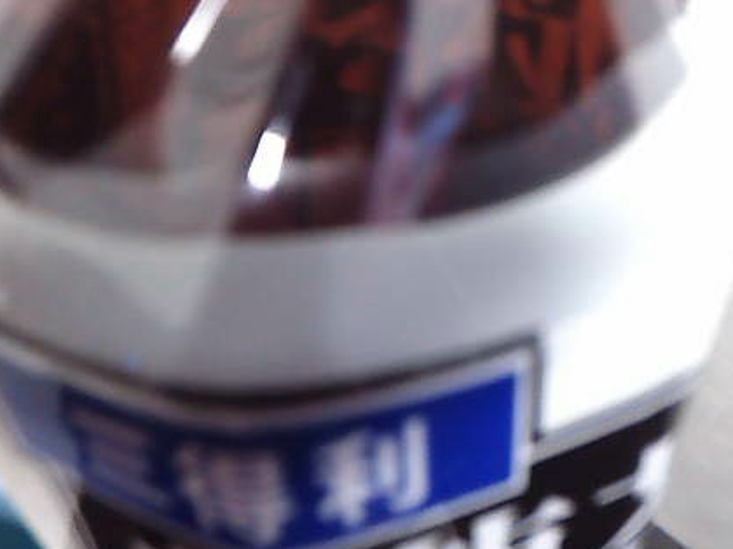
what is distance of point x=290, y=159 to the camera
Report lengths in metres. 0.147 metres
What's the distance from my viewpoint to point x=606, y=516? Report lengths in metres. 0.099 metres
What's the 3D distance point x=107, y=169 to point x=718, y=537? Report lengths in metres. 0.241 metres
the depth at point x=468, y=176? Report lengths in metres. 0.171 metres
